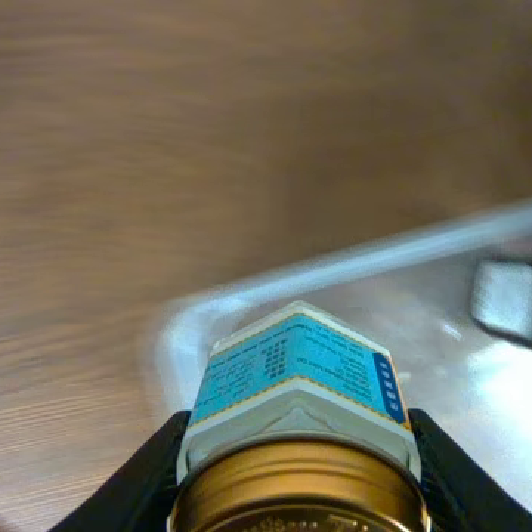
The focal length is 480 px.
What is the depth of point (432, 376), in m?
0.308
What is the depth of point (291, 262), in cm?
29.2
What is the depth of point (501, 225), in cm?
31.4
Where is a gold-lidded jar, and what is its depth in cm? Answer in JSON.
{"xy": [294, 485], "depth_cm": 6.5}
